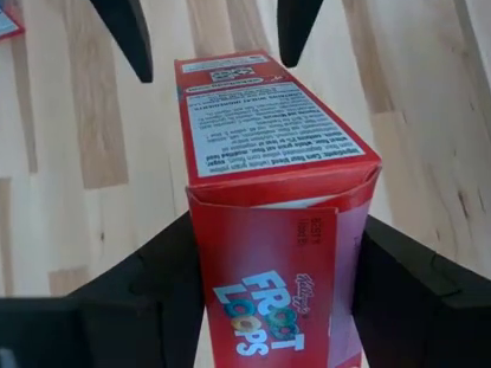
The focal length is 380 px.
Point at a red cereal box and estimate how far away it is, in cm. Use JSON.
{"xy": [272, 214], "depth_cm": 7.7}
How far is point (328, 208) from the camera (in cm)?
7.7
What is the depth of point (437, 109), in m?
0.423
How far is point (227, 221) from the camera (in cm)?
7.8
